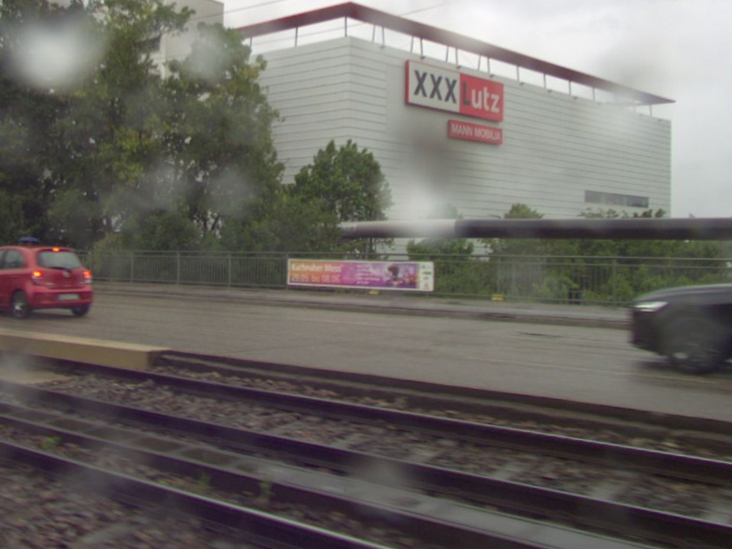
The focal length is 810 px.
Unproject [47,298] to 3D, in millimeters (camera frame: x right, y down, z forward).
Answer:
(-6119, 467, 14887)

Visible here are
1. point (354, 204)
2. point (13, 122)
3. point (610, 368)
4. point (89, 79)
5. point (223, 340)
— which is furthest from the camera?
point (354, 204)

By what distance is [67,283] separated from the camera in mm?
14540

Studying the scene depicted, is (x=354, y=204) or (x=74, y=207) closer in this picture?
(x=74, y=207)

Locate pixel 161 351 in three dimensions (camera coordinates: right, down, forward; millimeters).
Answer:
(-2600, 975, 10136)

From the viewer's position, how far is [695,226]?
36.8 metres

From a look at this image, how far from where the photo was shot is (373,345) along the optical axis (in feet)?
41.3

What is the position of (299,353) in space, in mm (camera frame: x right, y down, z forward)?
(-928, 1052, 11229)

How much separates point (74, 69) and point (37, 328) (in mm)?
28908

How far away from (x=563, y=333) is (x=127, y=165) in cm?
2456

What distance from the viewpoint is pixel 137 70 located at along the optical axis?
3433 centimetres

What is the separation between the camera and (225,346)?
11.8 m

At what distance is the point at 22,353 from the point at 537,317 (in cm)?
1144

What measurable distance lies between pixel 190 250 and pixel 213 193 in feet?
21.3

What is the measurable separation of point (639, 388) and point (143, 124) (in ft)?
95.0

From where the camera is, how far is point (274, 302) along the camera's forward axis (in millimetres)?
21754

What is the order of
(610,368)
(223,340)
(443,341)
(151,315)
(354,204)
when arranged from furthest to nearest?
(354,204)
(151,315)
(443,341)
(223,340)
(610,368)

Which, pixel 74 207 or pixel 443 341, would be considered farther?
pixel 74 207

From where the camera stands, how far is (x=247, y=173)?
3425 cm

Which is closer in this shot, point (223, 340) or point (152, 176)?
point (223, 340)

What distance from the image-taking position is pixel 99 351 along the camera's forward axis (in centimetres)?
1040

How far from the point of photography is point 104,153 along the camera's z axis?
3387 centimetres

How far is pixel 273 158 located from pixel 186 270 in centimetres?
761
